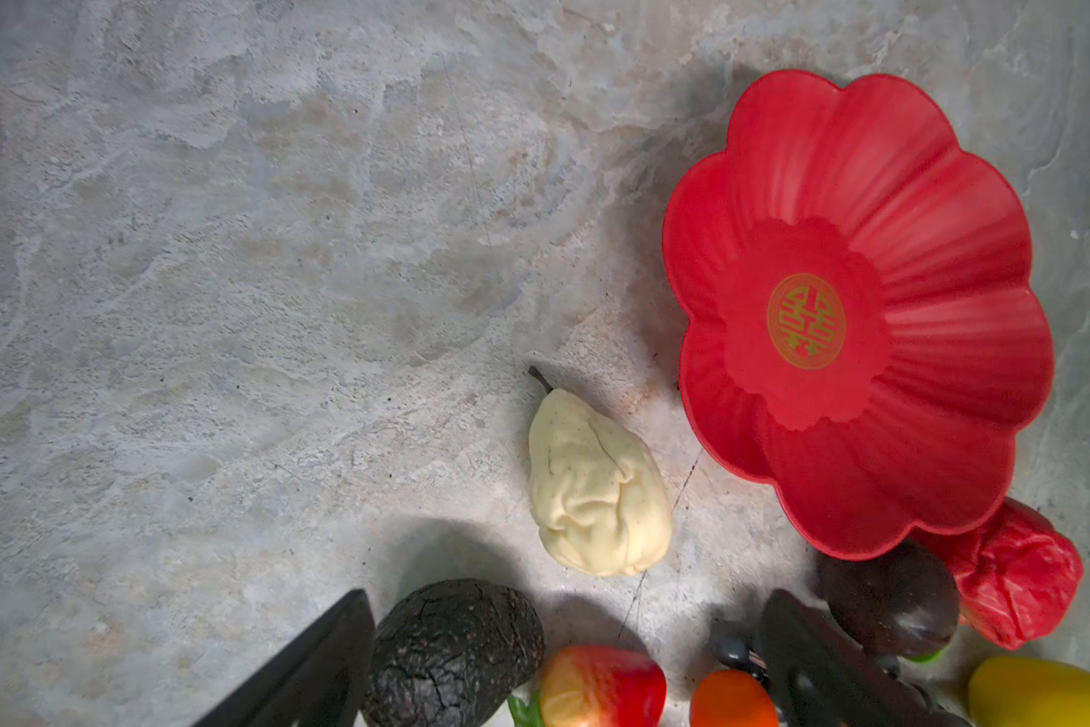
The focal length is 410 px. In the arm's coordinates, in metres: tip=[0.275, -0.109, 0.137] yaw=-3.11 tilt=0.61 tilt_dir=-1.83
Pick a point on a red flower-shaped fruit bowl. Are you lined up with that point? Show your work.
Red flower-shaped fruit bowl: pixel (867, 357)
Going straight down, the gripper lands at: (513, 503)
Error right in the picture ≈ 0.239 m
Error up in the picture ≈ 0.081 m
Picture right, in the arm's axes = (cos(yaw), sin(yaw)) = (cos(-3.11), sin(-3.11)) = (-1.000, -0.032)
Picture up, in the arm's axes = (-sin(yaw), cos(yaw)) = (0.032, -1.000)
Move = error right × picture right + error up × picture up = 0.239 × (-1.000, -0.032) + 0.081 × (0.032, -1.000) = (-0.236, -0.089) m
New position = tip + move = (0.275, -0.109) + (-0.236, -0.089) = (0.039, -0.198) m
Length of the move = √((-0.236)² + (-0.089)²) = 0.252 m
Lined up (within 0.02 m)? 0.252 ≥ 0.02, so no
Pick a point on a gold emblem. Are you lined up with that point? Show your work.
Gold emblem: pixel (806, 316)
Going straight down, the gripper lands at: (513, 503)
Error right in the picture ≈ 0.191 m
Error up in the picture ≈ 0.105 m
Picture right, in the arm's axes = (cos(yaw), sin(yaw)) = (cos(-3.11), sin(-3.11)) = (-1.000, -0.032)
Picture up, in the arm's axes = (-sin(yaw), cos(yaw)) = (0.032, -1.000)
Move = error right × picture right + error up × picture up = 0.191 × (-1.000, -0.032) + 0.105 × (0.032, -1.000) = (-0.188, -0.111) m
New position = tip + move = (0.275, -0.109) + (-0.188, -0.111) = (0.087, -0.220) m
Length of the move = √((-0.188)² + (-0.111)²) = 0.218 m
Lined up (within 0.02 m)? 0.218 ≥ 0.02, so no
